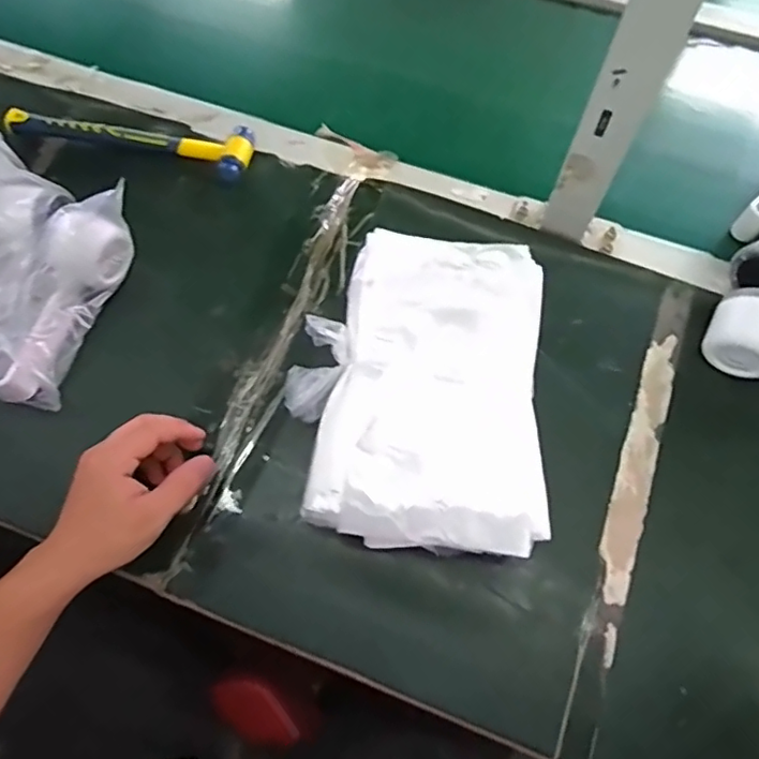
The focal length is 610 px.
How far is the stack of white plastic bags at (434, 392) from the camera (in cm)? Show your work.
Opposite edges: (411, 234), (411, 548)
Actual size ≈ 24.6 cm
Size in the image = 548 - 234 = 314 px
Distance = focal length * actual size / size in the image = 610 * 24.6 / 314 = 47.8 cm
